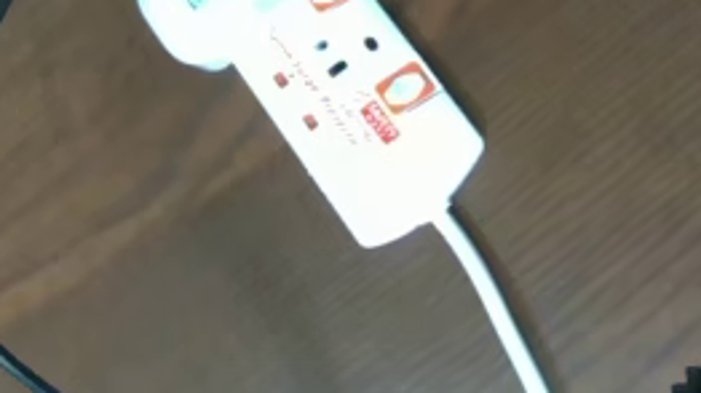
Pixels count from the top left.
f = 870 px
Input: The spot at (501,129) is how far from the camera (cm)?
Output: approximately 37.7 centimeters
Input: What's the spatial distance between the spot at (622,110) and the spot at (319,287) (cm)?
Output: approximately 14.5 centimeters
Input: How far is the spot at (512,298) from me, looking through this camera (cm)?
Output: approximately 37.5 centimeters
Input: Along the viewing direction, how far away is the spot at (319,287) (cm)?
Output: approximately 38.8 centimeters
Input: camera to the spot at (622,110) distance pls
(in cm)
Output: approximately 36.9 centimeters
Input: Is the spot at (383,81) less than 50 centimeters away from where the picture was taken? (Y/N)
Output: Y
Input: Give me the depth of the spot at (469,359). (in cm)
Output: approximately 37.8 centimeters
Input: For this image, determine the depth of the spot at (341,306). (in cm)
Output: approximately 38.7 centimeters
